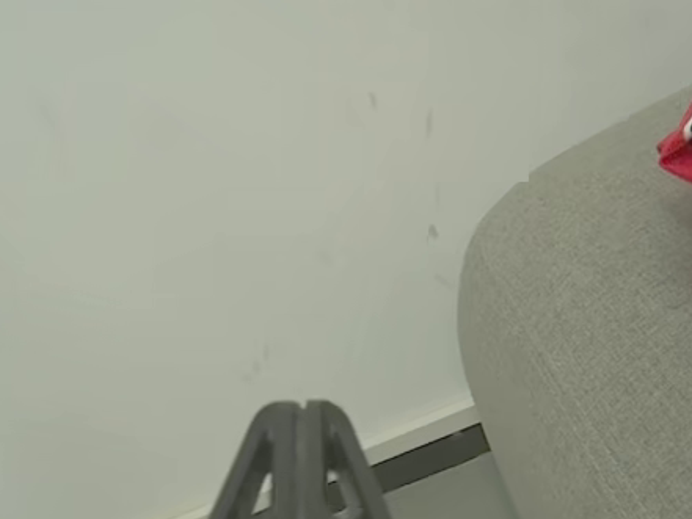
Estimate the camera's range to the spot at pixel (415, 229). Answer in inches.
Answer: 25.7 in
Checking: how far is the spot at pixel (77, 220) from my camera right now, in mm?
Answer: 627 mm
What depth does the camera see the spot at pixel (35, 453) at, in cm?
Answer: 72.1 cm
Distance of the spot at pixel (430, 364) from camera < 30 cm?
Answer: no
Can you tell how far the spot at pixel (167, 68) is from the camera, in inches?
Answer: 22.9 in
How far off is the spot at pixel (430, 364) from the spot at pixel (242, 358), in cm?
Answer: 17.6 cm
